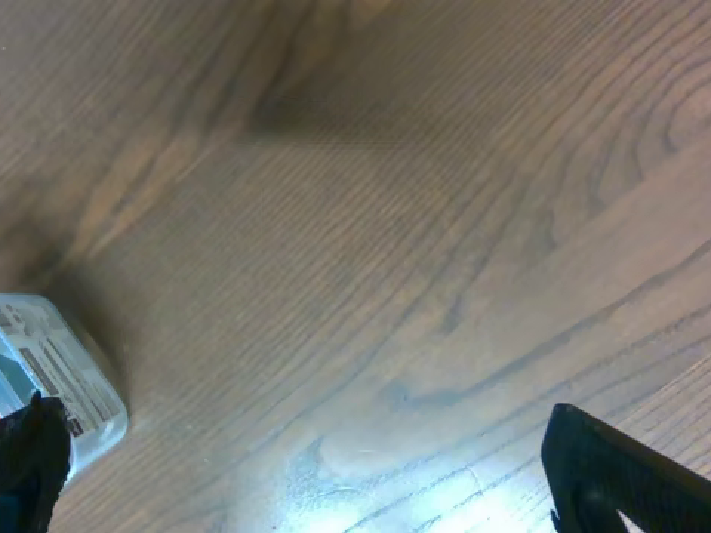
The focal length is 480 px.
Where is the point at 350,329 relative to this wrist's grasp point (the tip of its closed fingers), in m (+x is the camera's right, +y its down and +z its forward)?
(0.006, 0.003, 0.195)

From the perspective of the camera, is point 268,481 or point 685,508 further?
point 268,481

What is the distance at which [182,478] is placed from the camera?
288 millimetres

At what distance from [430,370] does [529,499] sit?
0.092m

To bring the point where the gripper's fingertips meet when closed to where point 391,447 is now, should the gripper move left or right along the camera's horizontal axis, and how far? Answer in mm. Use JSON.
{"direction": "right", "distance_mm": 31}

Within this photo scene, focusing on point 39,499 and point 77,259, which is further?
point 77,259

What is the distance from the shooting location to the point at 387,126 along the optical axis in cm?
29.2

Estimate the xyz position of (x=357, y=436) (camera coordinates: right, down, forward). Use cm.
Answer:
(0.1, 10.1, 28.8)

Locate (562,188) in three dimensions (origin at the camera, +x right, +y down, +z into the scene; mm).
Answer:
(118, -45, 290)

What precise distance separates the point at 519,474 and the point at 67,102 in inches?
14.25

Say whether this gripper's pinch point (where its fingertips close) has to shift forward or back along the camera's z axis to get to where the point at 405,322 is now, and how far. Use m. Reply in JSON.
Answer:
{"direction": "forward", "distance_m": 0.195}

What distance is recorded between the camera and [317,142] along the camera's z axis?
292mm

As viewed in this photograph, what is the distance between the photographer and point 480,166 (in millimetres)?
291

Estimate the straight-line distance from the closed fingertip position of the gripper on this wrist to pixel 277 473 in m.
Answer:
0.217

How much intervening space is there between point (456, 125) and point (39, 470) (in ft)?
0.885

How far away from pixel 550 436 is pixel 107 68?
0.323 meters

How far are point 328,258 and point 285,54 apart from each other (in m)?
0.130

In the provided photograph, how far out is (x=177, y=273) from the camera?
29.1cm

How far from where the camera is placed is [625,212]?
0.951ft

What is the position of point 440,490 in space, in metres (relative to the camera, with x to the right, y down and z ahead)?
(0.049, 0.131, 0.287)

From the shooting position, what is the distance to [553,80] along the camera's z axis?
0.292m

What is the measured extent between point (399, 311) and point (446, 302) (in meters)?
0.028

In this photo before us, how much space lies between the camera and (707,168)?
0.951ft

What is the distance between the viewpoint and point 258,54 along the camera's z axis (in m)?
0.294
